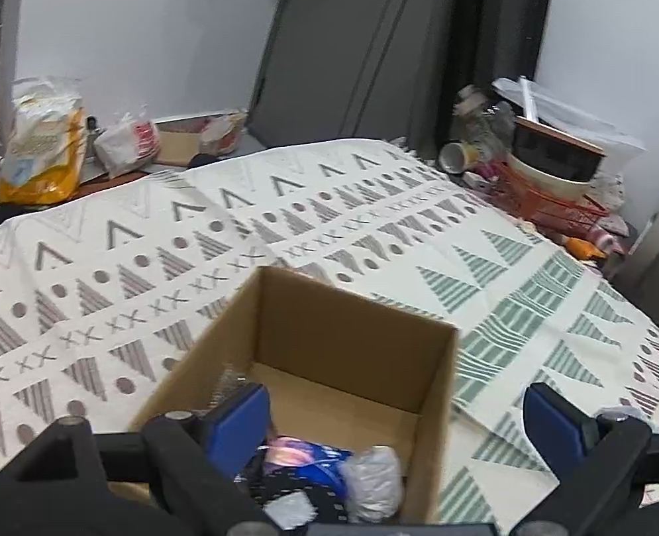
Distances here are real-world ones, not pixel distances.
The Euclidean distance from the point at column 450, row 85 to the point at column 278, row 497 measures 81.0 centimetres.
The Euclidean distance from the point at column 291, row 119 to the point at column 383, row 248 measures 120.7 centimetres.
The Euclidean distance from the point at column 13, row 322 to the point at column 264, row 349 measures 22.2 centimetres.
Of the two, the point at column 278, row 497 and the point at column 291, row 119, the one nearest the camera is the point at column 278, row 497.
